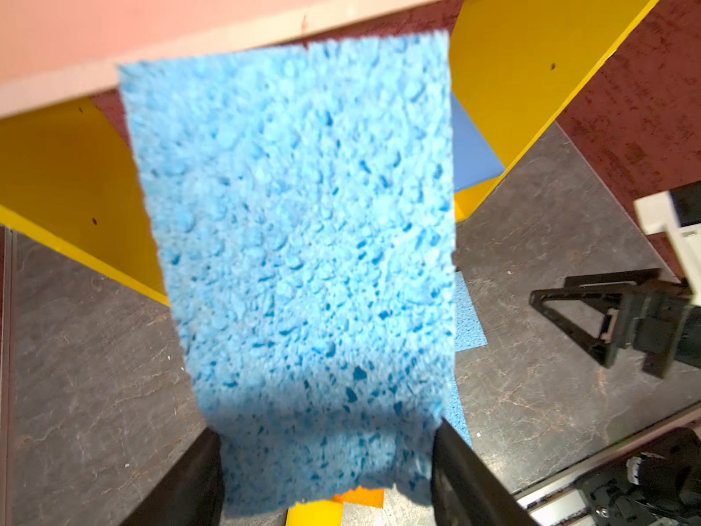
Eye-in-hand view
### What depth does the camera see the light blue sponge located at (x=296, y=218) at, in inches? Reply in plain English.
From the lens, the light blue sponge located at (x=296, y=218) is about 2.8 in away.

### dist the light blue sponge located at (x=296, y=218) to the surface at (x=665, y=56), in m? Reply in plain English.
The straight-line distance between the light blue sponge located at (x=296, y=218) and the surface at (x=665, y=56) is 0.789 m.

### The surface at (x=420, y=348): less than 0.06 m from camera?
nope

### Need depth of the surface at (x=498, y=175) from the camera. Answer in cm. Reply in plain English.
The surface at (x=498, y=175) appears at a camera distance of 45.4 cm.

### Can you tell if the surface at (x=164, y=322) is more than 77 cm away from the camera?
nope

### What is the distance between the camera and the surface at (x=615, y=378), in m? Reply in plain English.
In camera coordinates, the surface at (x=615, y=378) has a depth of 0.509 m.

